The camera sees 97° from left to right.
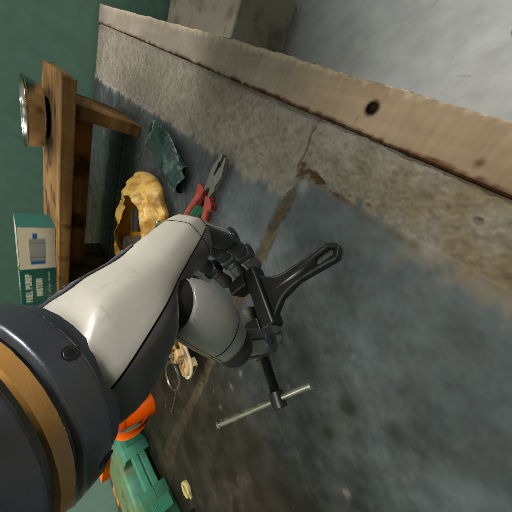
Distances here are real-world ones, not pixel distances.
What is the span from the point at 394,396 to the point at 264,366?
15.1cm

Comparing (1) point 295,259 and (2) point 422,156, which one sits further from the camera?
(1) point 295,259

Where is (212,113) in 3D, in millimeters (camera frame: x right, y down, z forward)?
(-73, -241, 381)

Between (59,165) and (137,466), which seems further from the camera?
(137,466)

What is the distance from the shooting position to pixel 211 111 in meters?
0.382

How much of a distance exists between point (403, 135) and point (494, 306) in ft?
0.522

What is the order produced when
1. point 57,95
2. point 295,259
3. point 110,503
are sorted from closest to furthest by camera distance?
point 295,259
point 57,95
point 110,503

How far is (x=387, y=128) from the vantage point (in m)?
0.212

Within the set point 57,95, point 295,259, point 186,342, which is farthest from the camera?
point 57,95

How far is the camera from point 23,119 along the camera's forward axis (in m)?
0.551

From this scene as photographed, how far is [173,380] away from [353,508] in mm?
421

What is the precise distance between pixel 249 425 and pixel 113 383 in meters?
0.395

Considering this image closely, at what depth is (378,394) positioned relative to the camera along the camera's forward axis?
0.767ft

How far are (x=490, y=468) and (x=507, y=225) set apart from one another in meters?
0.194

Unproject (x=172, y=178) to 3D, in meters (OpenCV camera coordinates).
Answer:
(-0.163, -0.151, 0.440)

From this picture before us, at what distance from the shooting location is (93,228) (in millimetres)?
936

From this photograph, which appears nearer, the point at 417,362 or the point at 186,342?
the point at 186,342

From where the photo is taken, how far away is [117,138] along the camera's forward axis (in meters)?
0.681

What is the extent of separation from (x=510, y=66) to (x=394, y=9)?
292 millimetres

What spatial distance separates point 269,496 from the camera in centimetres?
35.1

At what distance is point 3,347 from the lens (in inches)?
1.90

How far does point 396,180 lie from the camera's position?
8.32 inches

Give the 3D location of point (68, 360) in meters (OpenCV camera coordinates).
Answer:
(-0.044, 0.025, 0.053)
